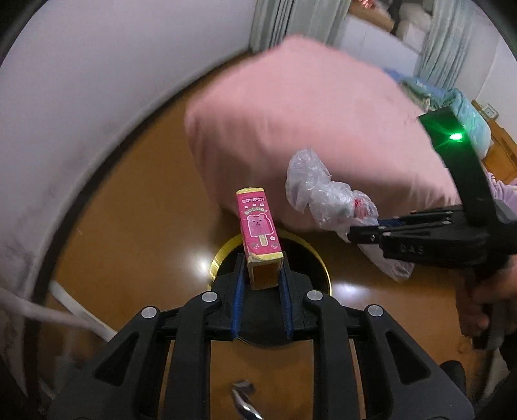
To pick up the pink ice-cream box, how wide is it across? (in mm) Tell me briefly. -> Looks like 19 mm.
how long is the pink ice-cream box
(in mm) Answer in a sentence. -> It comes to about 66 mm.
